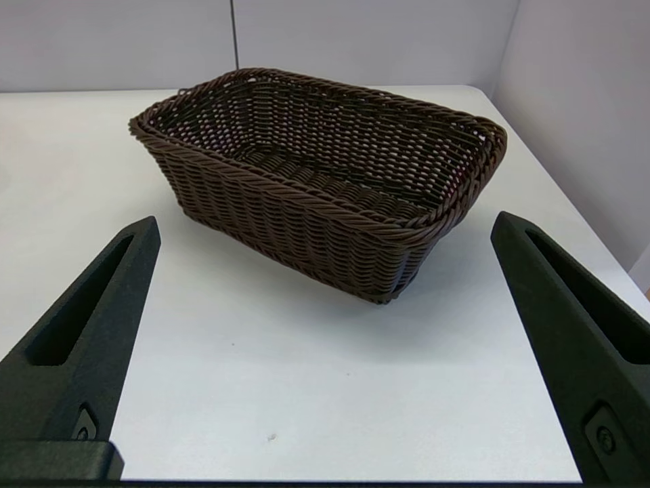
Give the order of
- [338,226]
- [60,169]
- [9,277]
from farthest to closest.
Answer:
[60,169] → [9,277] → [338,226]

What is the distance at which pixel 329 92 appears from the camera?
0.446 m

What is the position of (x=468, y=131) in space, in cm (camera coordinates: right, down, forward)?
(12.4, -9.8, 39.3)

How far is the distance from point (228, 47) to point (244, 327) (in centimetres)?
49.2

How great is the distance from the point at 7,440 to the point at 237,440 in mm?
225

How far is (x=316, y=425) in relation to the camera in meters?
0.273

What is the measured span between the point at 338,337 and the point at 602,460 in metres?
0.249

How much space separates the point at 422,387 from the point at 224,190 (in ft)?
0.692

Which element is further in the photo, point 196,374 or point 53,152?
point 53,152

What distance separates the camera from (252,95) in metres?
0.493

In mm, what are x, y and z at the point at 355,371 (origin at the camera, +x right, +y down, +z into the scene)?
(20, 88, 305)

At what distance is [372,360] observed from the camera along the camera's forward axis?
313 mm

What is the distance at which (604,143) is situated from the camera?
472mm

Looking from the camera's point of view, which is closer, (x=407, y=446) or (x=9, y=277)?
(x=407, y=446)

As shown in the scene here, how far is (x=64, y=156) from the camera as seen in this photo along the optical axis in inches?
20.92

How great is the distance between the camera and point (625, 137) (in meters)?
0.445

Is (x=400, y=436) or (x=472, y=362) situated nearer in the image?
(x=400, y=436)

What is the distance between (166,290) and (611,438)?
1.087 feet

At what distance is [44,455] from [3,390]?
0.018m

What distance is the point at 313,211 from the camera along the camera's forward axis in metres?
0.303

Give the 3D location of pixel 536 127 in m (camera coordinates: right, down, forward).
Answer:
(0.275, -0.152, 0.599)

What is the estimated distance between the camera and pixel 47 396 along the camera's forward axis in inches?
2.59

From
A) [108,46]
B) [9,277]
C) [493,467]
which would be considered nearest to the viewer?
[493,467]
